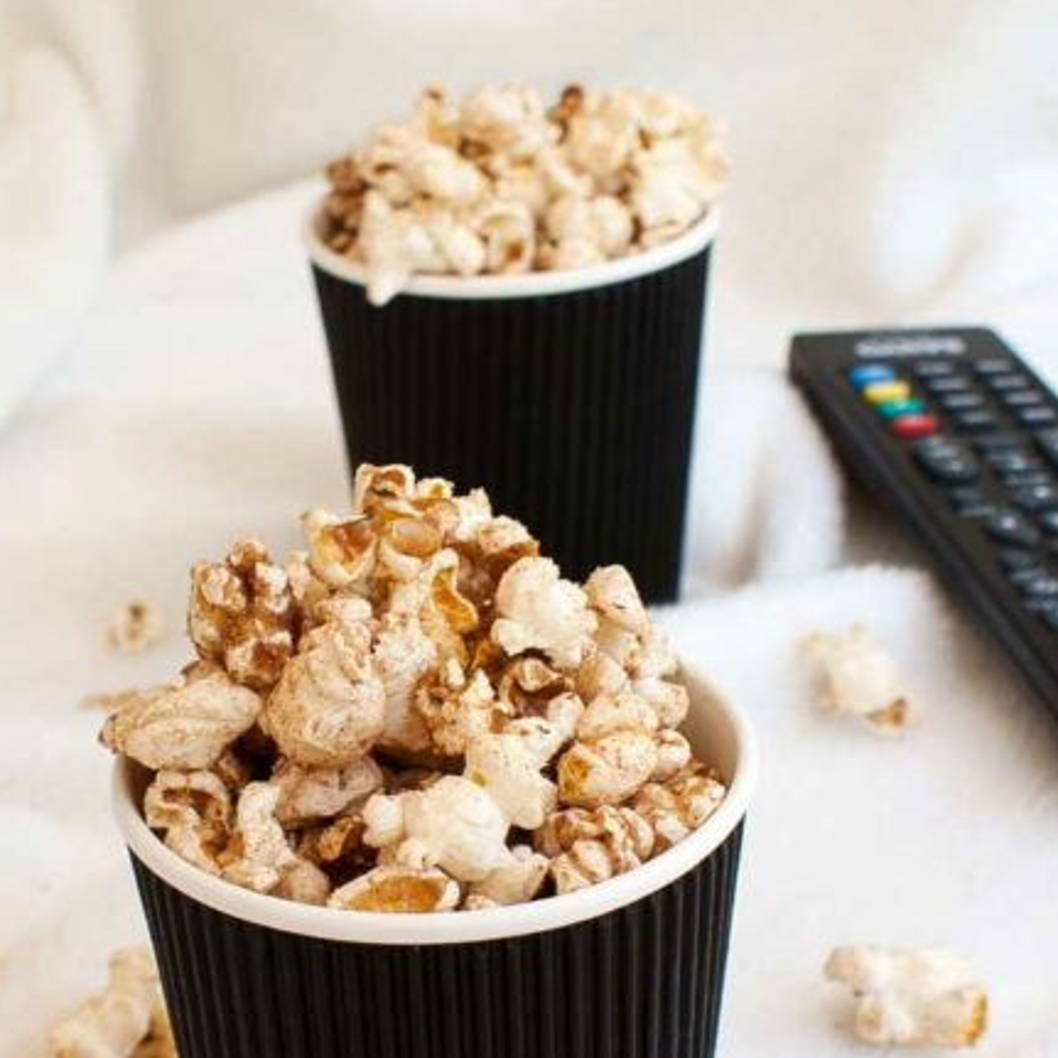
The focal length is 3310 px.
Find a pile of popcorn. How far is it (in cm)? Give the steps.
Location: (416, 715)
Edge pixels: (121, 705), (681, 725)
Apparent size = √((681 - 121)² + (725 - 705)²) = 560 px
Real size ≈ 6.8 cm
Depth = focal length × real size / apparent size = 3310 × 6.8 / 560 = 40.2 cm
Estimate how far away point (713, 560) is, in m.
0.673
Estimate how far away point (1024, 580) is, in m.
0.616
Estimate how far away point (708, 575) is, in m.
0.674
